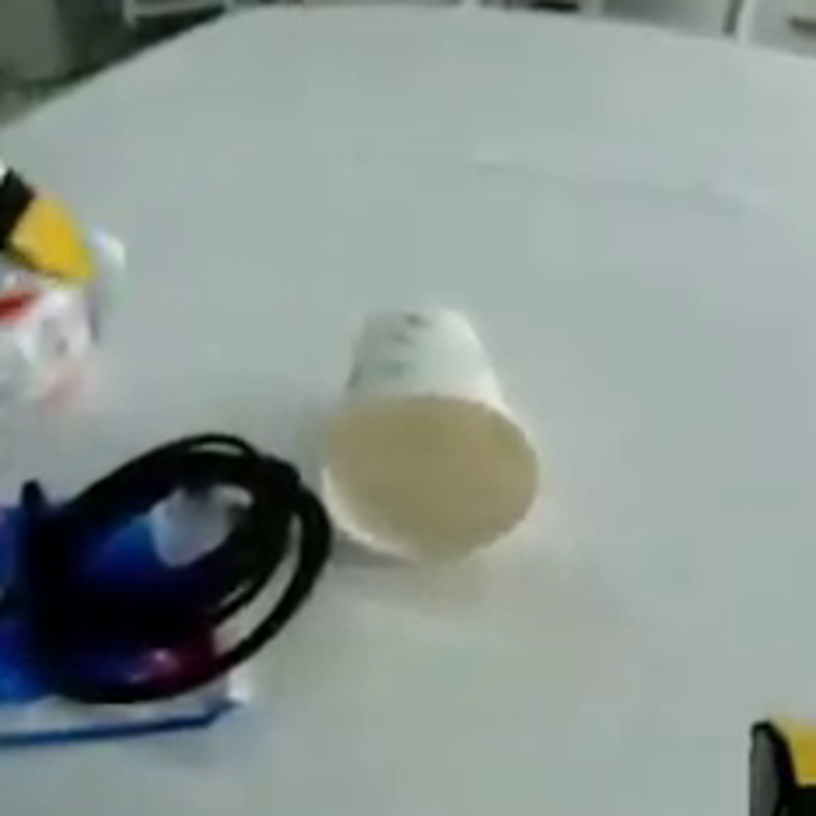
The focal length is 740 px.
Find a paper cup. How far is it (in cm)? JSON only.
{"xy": [429, 460], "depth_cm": 23.0}
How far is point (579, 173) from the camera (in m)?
0.476
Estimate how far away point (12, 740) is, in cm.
21.0
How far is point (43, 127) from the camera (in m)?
0.703
